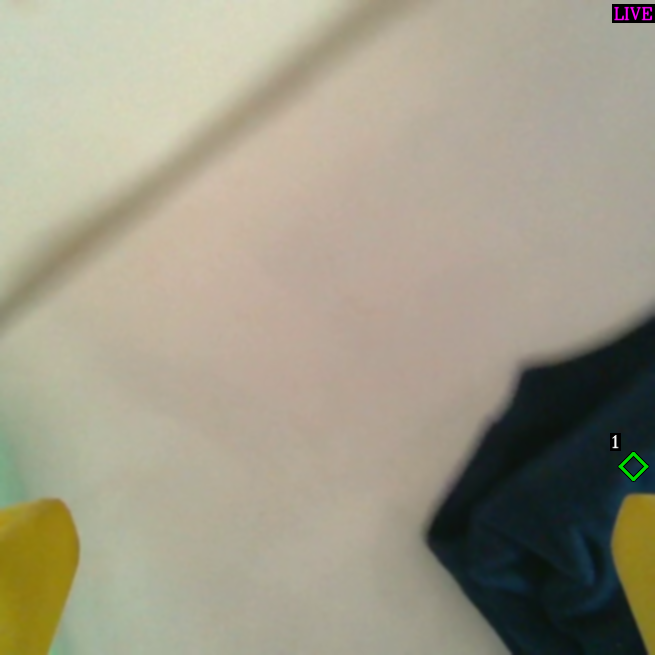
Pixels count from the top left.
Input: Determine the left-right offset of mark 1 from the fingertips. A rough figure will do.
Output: right: 96 mm
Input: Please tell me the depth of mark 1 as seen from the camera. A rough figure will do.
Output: 174 mm
